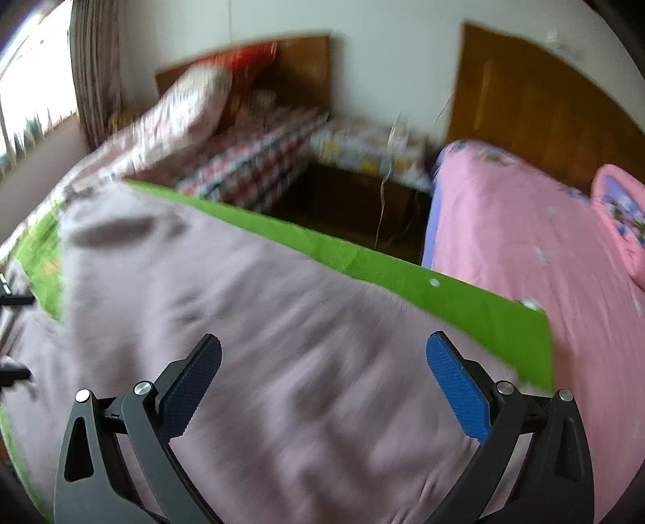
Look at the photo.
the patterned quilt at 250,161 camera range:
843 mm.
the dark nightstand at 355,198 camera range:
1128 mm.
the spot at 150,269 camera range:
236 mm.
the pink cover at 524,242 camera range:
420 mm.
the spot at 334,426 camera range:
147 mm.
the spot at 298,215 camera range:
1319 mm.
